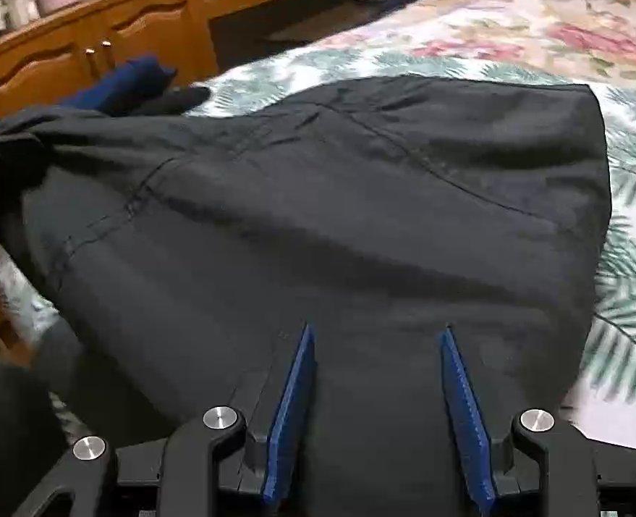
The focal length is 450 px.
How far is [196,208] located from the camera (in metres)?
0.17

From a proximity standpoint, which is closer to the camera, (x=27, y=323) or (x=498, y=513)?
(x=498, y=513)

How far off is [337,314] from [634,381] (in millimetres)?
184

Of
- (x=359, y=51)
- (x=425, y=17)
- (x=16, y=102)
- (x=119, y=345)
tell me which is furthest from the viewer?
(x=425, y=17)

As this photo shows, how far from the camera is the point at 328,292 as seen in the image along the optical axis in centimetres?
14.4

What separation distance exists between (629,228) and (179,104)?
565 millimetres

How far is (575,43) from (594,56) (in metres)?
0.11

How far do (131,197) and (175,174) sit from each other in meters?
0.02

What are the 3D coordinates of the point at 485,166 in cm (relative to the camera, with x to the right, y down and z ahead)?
(7.6, -4.1, 18.9)

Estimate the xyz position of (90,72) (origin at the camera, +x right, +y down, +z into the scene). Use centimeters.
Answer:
(-64.8, -49.1, 104.4)

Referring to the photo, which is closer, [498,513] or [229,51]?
[498,513]

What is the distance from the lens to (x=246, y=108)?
62.0 cm

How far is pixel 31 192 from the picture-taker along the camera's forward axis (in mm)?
155

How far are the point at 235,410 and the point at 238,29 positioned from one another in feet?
5.30

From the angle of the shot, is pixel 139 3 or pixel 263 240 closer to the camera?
pixel 263 240

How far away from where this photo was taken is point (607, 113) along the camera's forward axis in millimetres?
459

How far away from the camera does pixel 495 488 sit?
0.208 ft

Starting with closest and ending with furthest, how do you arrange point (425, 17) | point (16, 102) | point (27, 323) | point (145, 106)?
point (27, 323) < point (145, 106) < point (16, 102) < point (425, 17)

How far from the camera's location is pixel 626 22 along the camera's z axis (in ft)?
2.96

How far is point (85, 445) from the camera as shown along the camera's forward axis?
7.1cm

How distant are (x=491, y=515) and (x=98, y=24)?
4.353 ft

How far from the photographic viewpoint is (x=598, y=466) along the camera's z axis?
62 millimetres

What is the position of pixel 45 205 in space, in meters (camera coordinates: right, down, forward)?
(-0.112, -0.019, 0.157)
